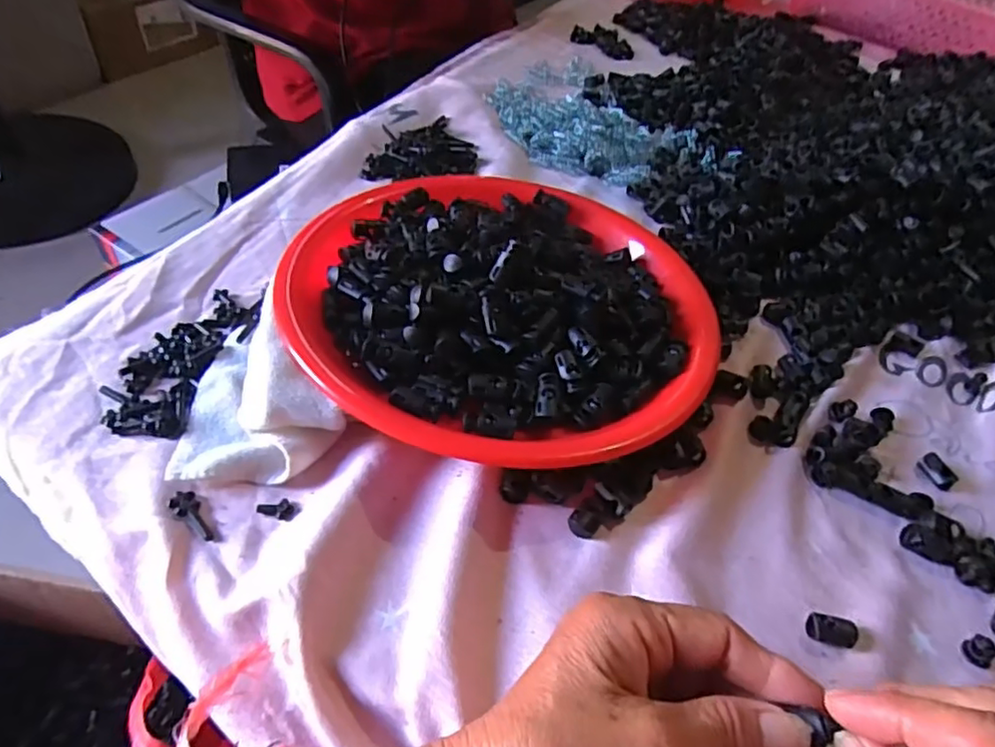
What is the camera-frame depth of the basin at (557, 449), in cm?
38.6
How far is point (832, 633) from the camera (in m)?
0.286
